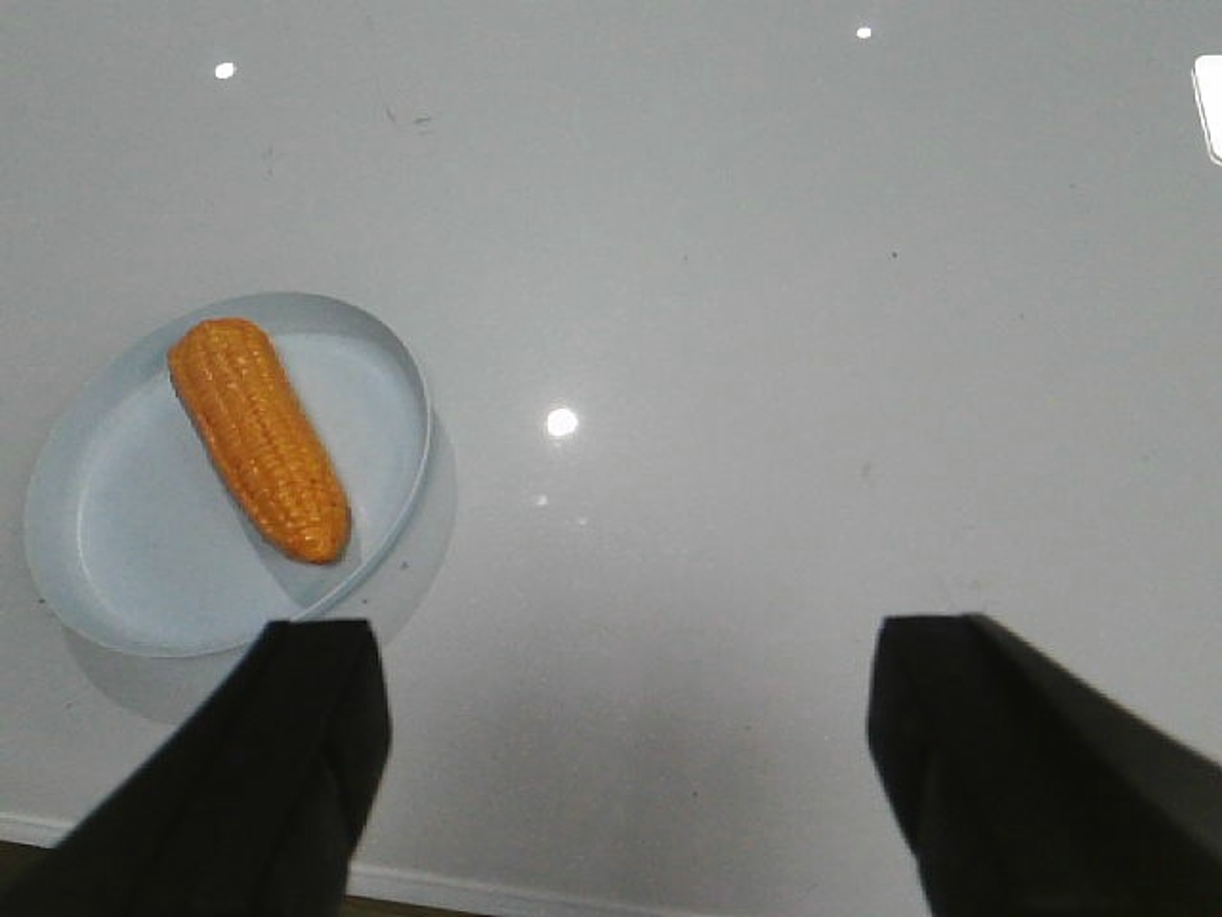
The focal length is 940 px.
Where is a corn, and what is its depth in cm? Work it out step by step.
Position in the image: (226, 371)
Opposite edges: (217, 467), (308, 420)
Size in the image = sqrt((308 - 217)^2 + (467 - 420)^2) = 102 px
True size: about 4.1 cm
Distance from the camera = focal length * true size / size in the image = 940 * 4.1 / 102 = 37.8 cm
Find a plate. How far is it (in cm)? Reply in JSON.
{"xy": [146, 554], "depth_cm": 41.8}
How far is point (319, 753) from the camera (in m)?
0.088
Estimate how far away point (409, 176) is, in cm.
52.1
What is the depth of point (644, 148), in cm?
50.7
